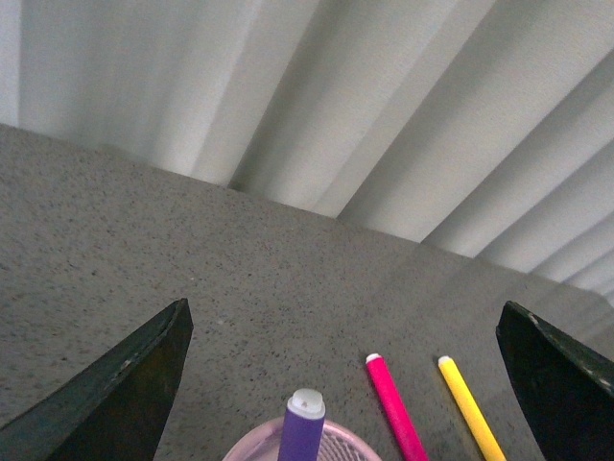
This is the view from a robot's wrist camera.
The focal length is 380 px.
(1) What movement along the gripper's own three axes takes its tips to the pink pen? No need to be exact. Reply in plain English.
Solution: The three-part move needed to put the fingertips on the pink pen is 73 millimeters to the right, 227 millimeters down and 105 millimeters forward.
